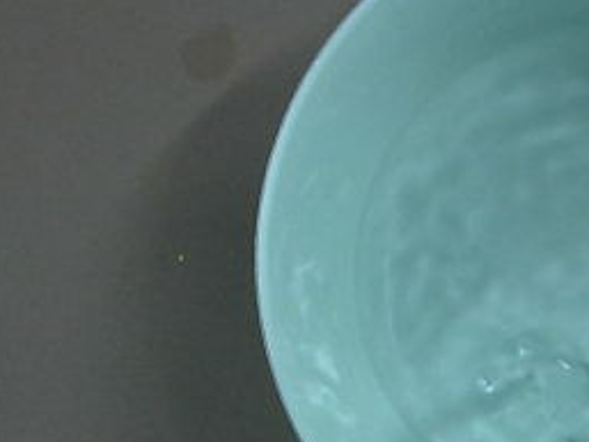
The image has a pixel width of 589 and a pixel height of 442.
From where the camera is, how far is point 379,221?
0.674ft

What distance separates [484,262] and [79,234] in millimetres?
83

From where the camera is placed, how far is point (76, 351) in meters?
0.222

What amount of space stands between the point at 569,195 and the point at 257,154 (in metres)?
0.064

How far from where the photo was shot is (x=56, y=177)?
0.227 m

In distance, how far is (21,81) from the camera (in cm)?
23.0

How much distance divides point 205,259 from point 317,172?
0.045 m

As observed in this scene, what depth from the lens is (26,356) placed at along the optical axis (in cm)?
22.4

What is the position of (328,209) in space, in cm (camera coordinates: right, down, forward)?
(0.6, -0.2, 19.1)

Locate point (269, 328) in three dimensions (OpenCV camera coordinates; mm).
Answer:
(-4, 17, 171)

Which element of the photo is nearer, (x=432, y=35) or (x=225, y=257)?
(x=432, y=35)

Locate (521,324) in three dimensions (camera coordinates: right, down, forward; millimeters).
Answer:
(44, 20, 203)

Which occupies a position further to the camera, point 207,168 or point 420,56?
point 207,168

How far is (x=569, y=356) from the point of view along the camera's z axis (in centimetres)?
20.1

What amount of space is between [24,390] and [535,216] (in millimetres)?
109

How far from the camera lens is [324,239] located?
0.631ft

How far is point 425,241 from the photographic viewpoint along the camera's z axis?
20.7cm

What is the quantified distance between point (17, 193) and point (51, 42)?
3.2cm

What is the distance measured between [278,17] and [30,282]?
7.4 cm

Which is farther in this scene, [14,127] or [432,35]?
[14,127]

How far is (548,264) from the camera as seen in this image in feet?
0.668
